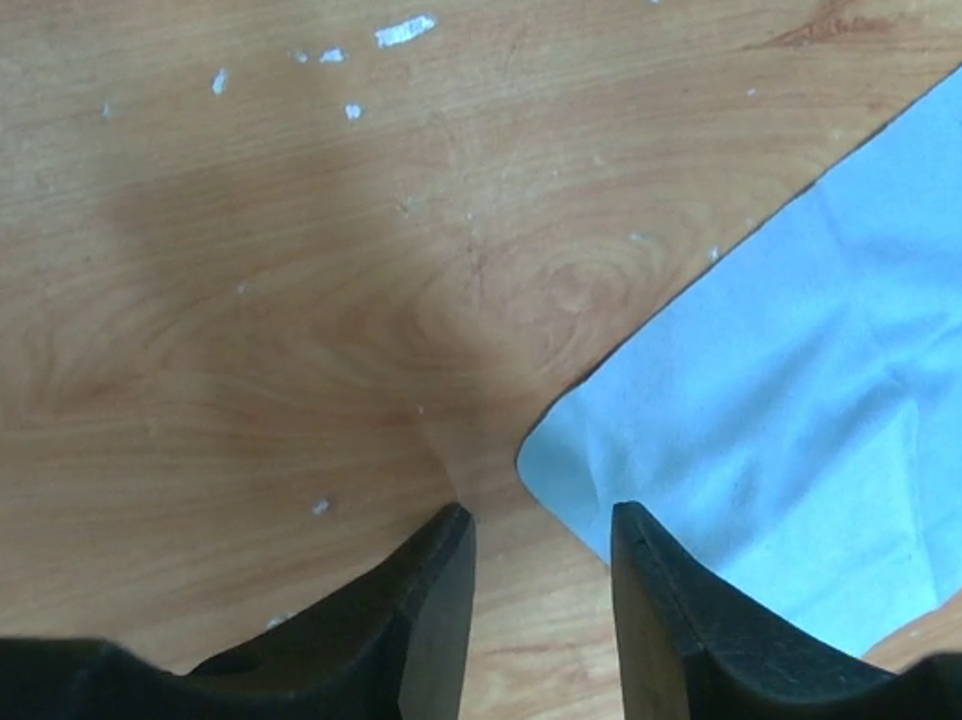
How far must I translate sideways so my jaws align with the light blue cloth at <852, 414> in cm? 6.8 cm to the right
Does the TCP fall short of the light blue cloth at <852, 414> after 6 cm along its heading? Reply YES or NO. NO
